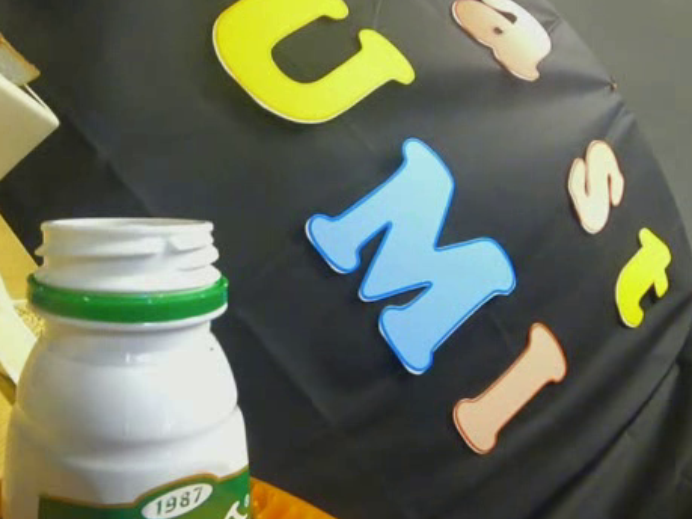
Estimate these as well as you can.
- the spot at (436, 509) z distance from camera (cm): 86
- nearest to cam (the spot at (454, 447)|the white bottle at (125, 448)): white bottle at (125, 448)
- viewer distance to the spot at (163, 30) (cm): 68
